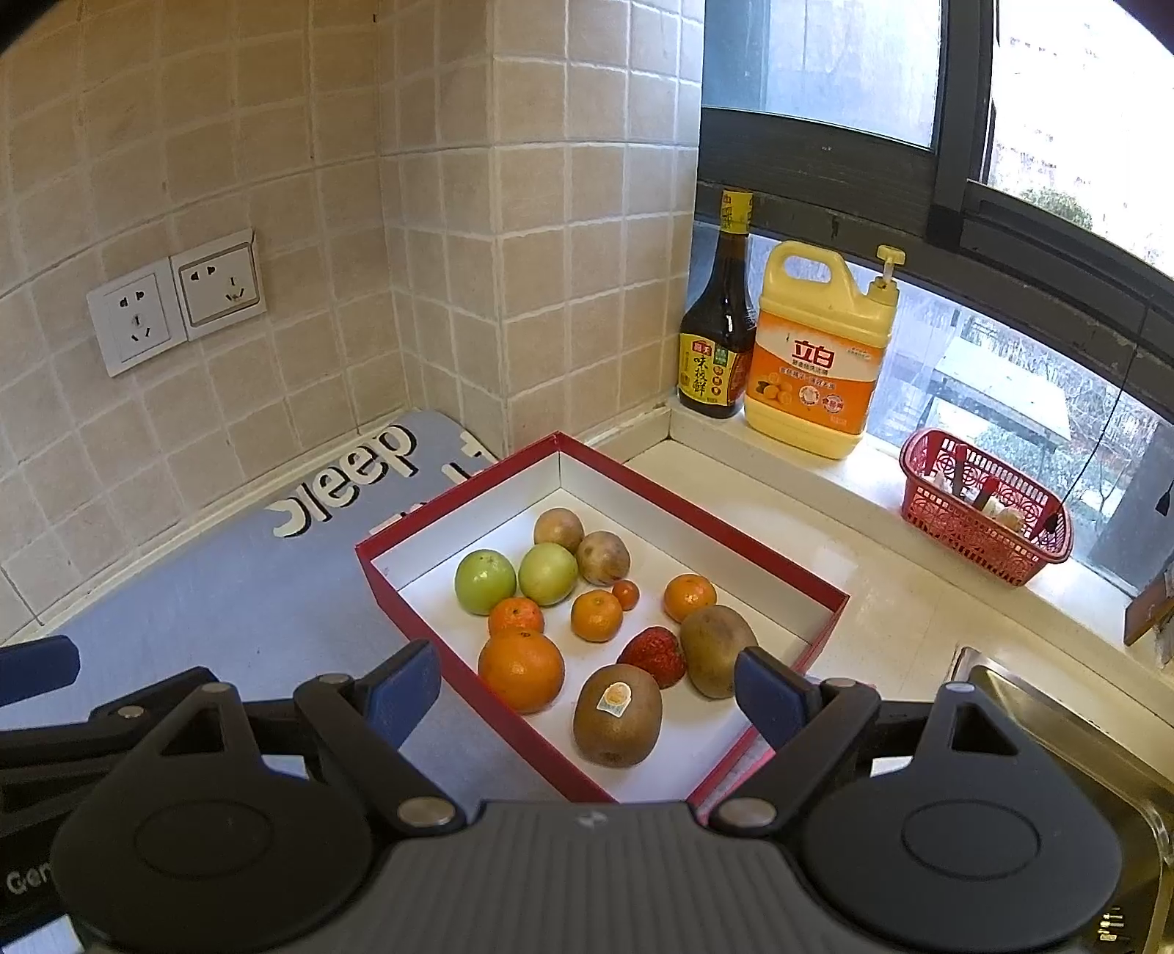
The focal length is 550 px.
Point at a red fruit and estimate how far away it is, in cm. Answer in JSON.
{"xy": [654, 650], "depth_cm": 37.4}
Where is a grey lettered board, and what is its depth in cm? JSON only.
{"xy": [266, 601], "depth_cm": 45.3}
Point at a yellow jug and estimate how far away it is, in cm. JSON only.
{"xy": [821, 339], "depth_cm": 50.4}
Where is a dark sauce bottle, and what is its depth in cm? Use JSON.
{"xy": [719, 326], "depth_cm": 57.9}
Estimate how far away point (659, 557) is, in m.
0.49
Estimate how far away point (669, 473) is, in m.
0.63
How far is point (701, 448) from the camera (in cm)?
65.4
